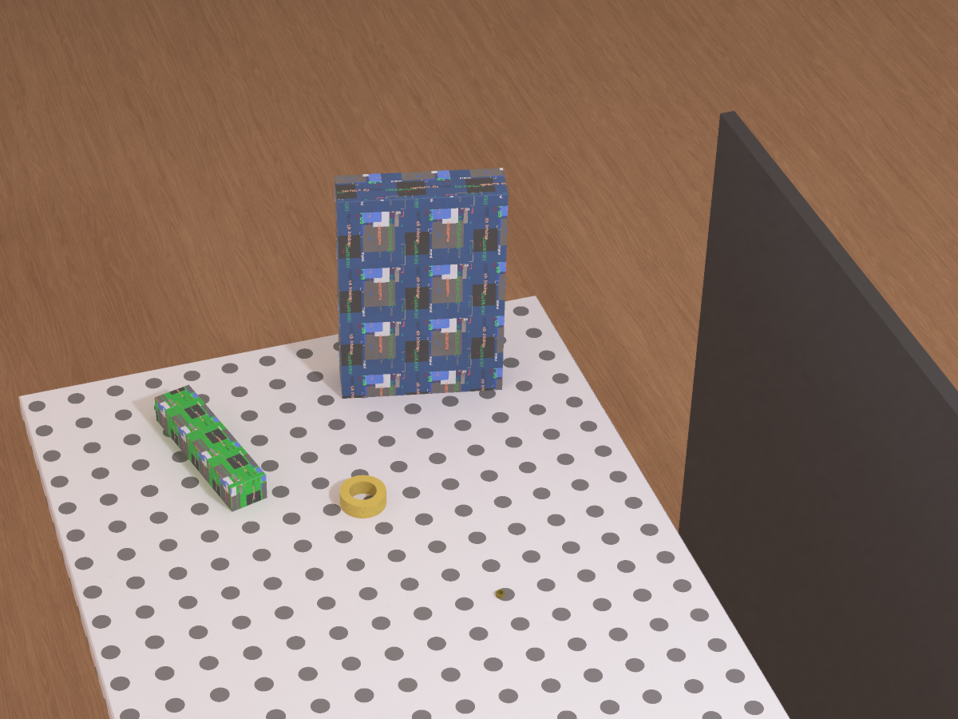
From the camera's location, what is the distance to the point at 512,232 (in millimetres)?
4182

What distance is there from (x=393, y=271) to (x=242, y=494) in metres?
0.32

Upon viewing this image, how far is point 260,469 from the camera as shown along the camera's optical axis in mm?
2611

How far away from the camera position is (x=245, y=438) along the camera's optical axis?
8.895 feet

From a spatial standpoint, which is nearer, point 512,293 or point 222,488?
point 222,488

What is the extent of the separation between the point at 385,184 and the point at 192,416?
1.184ft

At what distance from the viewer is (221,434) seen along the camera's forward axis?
8.722 ft

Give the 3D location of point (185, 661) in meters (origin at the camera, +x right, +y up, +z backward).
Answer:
(-0.314, -0.323, -2.424)

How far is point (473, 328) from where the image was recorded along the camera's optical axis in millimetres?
2726

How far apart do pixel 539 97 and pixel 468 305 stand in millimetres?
1910

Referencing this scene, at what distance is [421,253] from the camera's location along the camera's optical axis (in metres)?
2.65

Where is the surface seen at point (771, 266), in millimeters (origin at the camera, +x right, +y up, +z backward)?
(364, 116, -2815)

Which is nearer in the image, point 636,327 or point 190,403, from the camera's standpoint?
point 190,403

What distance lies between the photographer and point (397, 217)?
8.569ft

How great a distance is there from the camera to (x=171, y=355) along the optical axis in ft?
12.73

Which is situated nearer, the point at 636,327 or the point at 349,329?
the point at 349,329

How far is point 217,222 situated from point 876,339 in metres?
1.89

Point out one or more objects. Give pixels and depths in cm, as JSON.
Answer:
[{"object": "box", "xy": [421, 281], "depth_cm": 267.3}]
